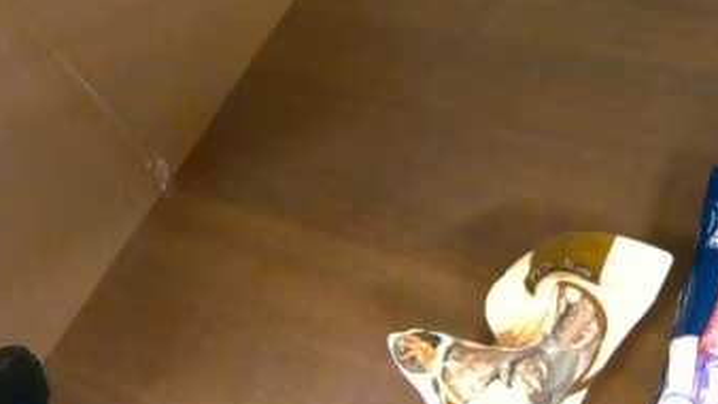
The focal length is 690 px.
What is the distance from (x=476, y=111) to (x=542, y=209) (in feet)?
0.439

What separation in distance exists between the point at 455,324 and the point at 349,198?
0.554 feet

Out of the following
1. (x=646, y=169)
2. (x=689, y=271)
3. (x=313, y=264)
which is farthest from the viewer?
(x=313, y=264)

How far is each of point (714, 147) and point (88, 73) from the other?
561 millimetres

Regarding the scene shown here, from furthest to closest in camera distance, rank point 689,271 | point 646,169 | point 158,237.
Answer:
1. point 158,237
2. point 646,169
3. point 689,271

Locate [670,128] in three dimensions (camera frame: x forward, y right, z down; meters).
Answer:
(0.608, 0.290, -0.067)

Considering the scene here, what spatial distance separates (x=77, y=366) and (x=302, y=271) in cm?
55.5

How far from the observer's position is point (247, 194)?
71.6 cm

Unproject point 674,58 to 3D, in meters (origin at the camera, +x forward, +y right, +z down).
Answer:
(0.647, 0.316, -0.143)

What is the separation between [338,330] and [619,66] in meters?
0.373

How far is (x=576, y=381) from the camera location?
50.5 centimetres

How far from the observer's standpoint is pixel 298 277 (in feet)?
2.121

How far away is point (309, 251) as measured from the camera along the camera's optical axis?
2.156ft

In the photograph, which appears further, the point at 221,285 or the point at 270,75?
the point at 270,75

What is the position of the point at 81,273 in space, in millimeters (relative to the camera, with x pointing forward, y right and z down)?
(685, -252, 63)

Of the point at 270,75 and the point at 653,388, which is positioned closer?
the point at 653,388

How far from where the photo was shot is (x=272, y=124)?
0.756 meters

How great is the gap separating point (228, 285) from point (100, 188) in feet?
0.491

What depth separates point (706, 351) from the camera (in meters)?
0.448

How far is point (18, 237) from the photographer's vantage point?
0.618 m

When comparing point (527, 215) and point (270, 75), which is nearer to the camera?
point (527, 215)

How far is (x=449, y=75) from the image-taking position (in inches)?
28.46

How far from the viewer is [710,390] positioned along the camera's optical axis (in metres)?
0.433
